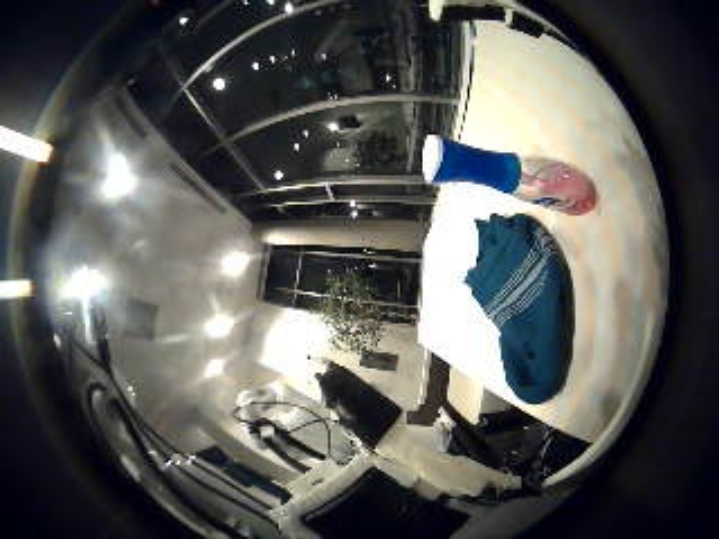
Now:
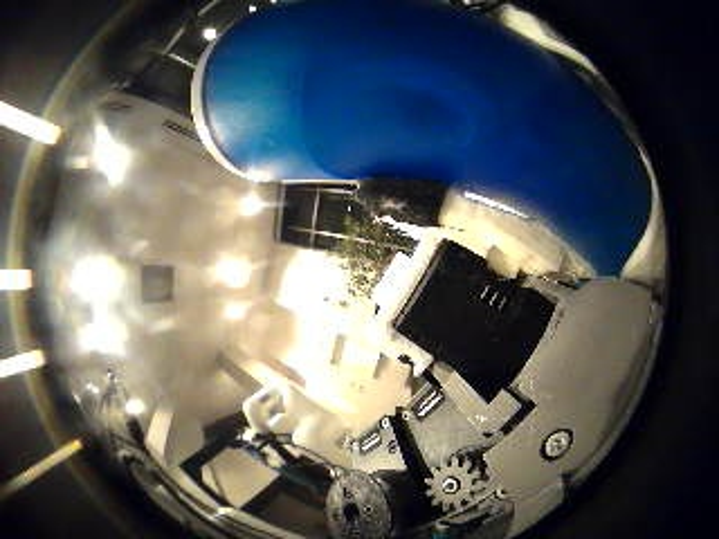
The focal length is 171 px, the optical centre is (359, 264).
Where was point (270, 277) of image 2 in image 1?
[251, 335]
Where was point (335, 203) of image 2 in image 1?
[318, 265]
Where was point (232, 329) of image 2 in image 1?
[210, 382]
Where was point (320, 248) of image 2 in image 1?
[302, 307]
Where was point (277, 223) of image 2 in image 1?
[261, 281]
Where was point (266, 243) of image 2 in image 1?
[249, 299]
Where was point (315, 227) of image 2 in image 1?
[298, 287]
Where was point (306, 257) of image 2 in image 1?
[288, 315]
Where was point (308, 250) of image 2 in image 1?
[290, 309]
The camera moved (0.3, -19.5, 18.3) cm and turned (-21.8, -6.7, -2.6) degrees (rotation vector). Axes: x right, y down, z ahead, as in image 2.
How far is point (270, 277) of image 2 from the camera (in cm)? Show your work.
Same point in image 1: (251, 335)
Lens distortion: too large to triangulate
Estimated depth ≈ 338.9 cm
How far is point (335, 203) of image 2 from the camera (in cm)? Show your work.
Same point in image 1: (318, 265)
Lens distortion: small
With the camera's turn undone = (318, 265) rotated by (21.8, 6.7, 2.6) degrees = (338, 196)
Shift in y = 196 − 203 = -7 px, too small to triangulate
Estimated depth ≈ 337.3 cm
